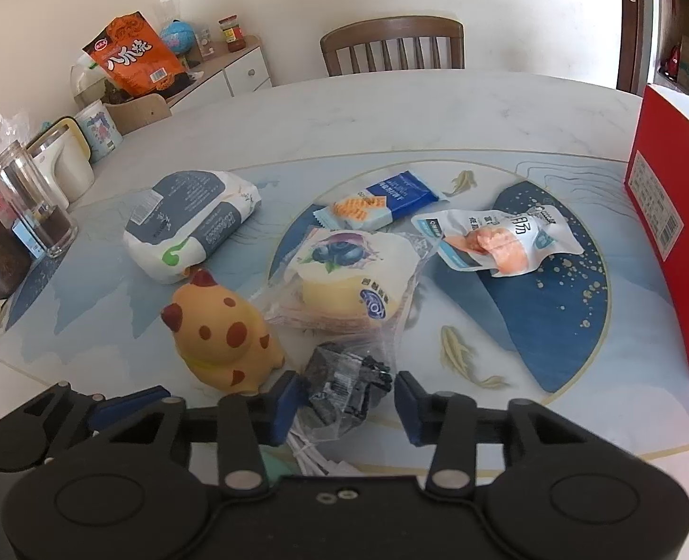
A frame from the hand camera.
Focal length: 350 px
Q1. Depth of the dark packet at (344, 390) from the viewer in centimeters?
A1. 13.6

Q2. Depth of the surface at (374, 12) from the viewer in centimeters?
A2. 91.4

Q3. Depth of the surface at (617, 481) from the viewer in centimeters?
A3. 4.2

